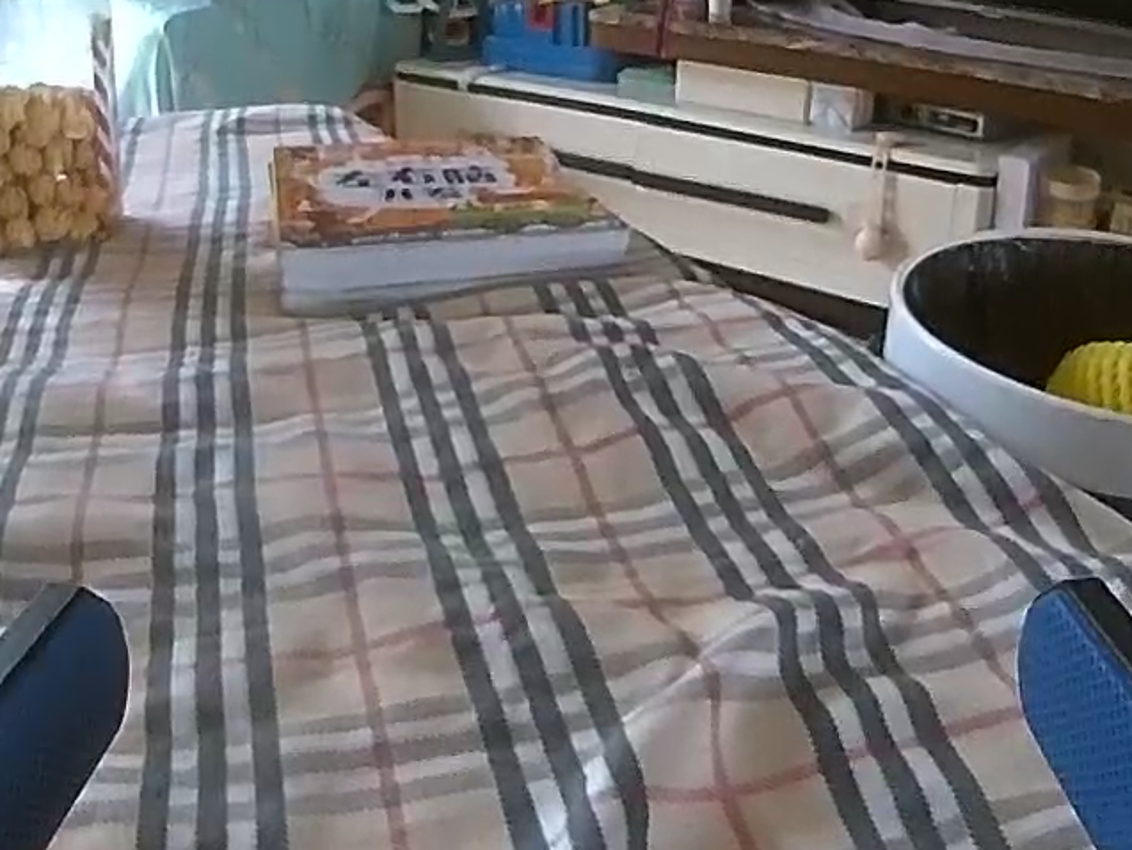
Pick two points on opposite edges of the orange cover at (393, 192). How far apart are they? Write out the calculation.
Actual size ≈ 15.2 cm
Edge pixels: (274, 199), (569, 183)
Apparent size = sqrt((569 - 274)^2 + (199 - 183)^2) = 295 px
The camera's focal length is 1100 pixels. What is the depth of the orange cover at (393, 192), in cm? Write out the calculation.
Distance from the camera = focal length * actual size / apparent size = 1100 * 15.2 / 295 = 56.7 cm
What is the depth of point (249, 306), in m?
0.467
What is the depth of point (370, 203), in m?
0.526
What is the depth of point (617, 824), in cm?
20.2
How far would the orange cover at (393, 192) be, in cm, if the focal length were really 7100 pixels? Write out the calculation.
Distance from the camera = focal length * actual size / apparent size = 7100 * 15.2 / 295 = 365.8 cm
